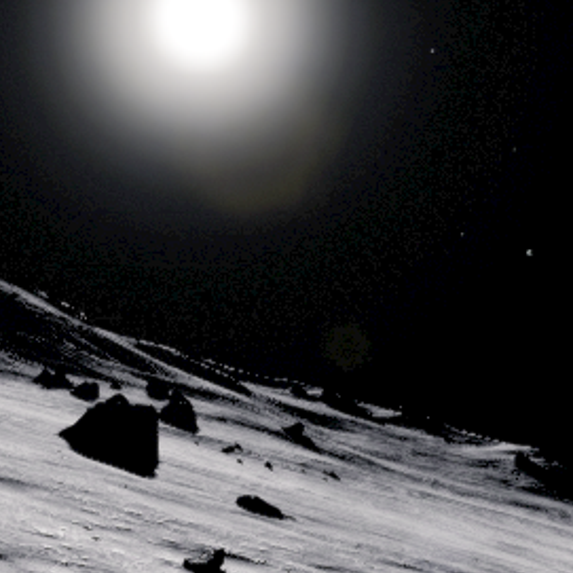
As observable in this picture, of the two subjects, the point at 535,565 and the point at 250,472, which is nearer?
the point at 535,565

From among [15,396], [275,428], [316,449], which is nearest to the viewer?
[15,396]

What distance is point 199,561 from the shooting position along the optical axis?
14.7ft

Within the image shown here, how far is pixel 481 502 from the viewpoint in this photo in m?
50.2

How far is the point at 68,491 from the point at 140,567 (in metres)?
2.75

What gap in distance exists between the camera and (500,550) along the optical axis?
56.4 ft

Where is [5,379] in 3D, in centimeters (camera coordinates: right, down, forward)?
(-1443, 536, 3753)

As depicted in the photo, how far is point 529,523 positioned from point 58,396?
26.3m

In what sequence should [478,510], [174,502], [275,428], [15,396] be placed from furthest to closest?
1. [275,428]
2. [478,510]
3. [15,396]
4. [174,502]

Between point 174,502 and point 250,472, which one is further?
point 250,472

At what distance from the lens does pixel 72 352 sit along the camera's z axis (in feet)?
187

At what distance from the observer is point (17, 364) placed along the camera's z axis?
45.8m

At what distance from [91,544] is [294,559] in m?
2.52

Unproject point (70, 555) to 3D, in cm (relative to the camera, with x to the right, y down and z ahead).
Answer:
(-125, 159, 392)

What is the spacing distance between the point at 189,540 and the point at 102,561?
1.78m

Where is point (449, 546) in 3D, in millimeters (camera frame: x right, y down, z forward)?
(3655, 5928, 14178)

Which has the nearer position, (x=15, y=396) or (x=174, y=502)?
(x=174, y=502)

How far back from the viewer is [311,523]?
10776 millimetres

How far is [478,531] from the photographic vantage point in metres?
21.6

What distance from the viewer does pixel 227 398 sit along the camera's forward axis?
208ft

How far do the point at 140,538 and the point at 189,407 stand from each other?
3190cm

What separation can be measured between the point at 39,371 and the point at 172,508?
40.7m

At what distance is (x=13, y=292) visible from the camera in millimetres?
66666
